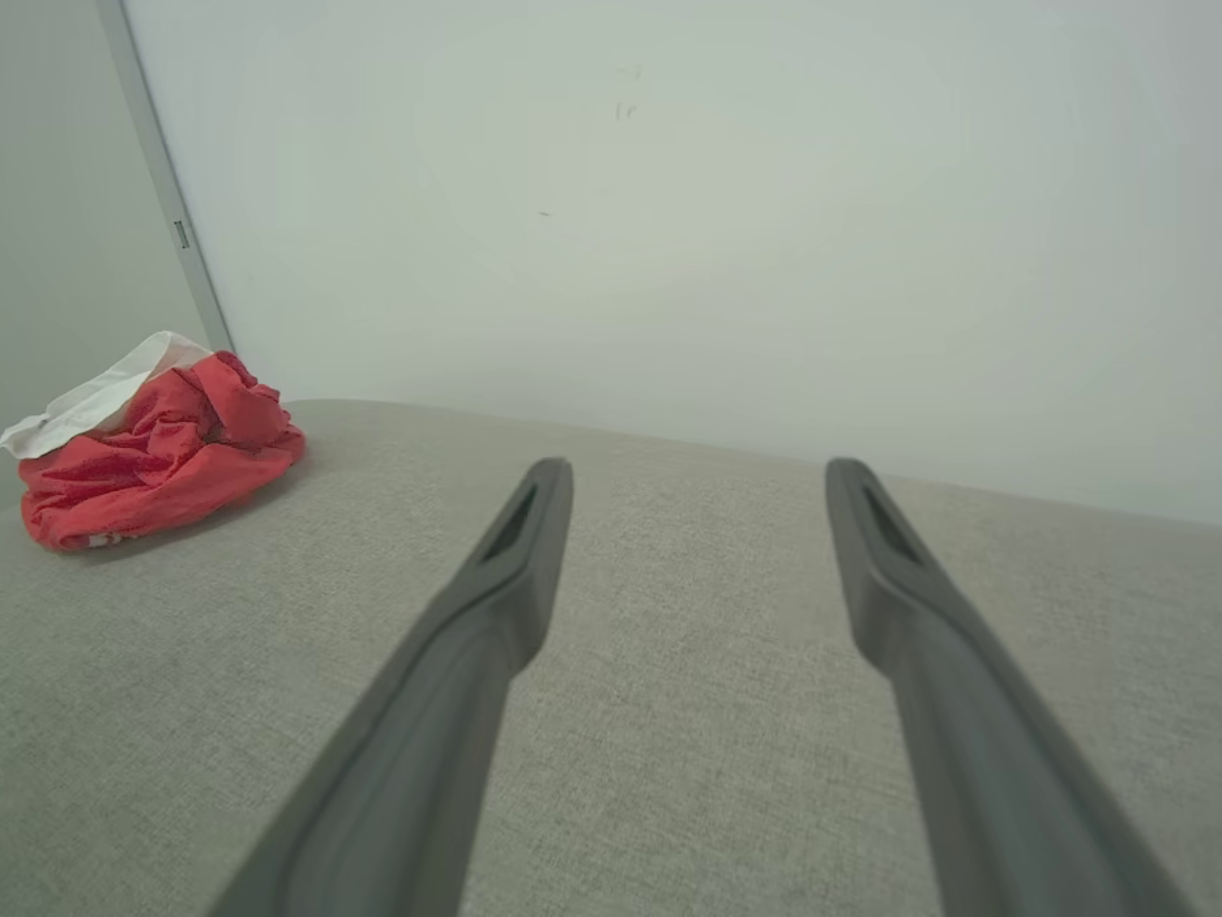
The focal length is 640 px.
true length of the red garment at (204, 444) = 173 millimeters.
